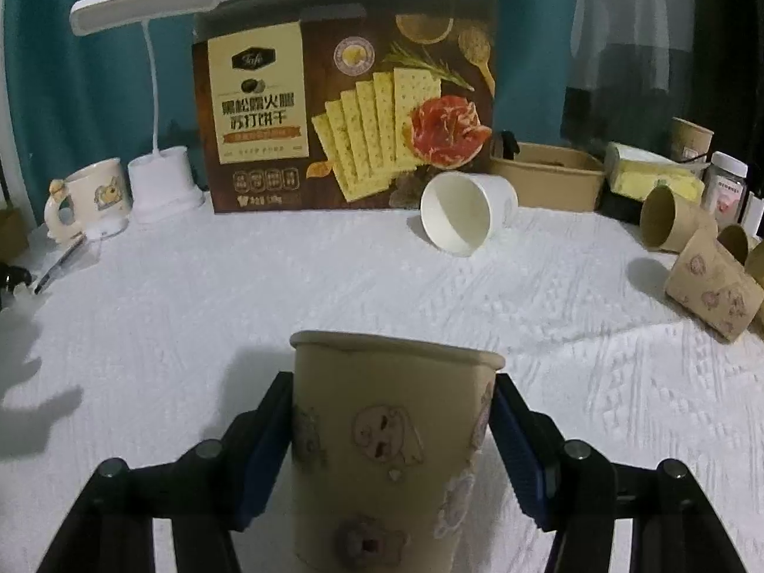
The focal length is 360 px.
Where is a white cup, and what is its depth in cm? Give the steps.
Position in the image: (465, 209)
Endpoints: (439, 175), (491, 236)
Apparent size = √((491 − 439)² + (236 − 175)²) = 80 px
Actual size ≈ 6.9 cm
Depth = focal length × actual size ÷ apparent size = 360 × 6.9 ÷ 80 = 31.1 cm
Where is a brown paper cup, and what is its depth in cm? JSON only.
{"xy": [390, 416], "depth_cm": 8.1}
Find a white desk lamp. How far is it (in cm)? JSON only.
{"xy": [165, 191], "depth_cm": 41.0}
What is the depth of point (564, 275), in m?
0.29
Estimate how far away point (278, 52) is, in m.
0.30
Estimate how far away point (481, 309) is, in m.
0.25
